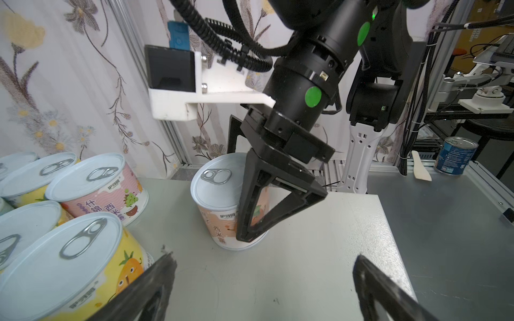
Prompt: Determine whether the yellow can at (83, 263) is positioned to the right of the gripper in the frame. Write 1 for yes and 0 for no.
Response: 0

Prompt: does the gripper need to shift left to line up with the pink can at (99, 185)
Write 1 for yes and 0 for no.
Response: 1

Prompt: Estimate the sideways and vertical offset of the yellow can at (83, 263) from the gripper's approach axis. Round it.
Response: Left 12 cm / down 3 cm.

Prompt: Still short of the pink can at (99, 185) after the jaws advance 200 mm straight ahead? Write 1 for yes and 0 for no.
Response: 0

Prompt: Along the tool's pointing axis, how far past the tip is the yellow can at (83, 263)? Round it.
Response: 2 cm.

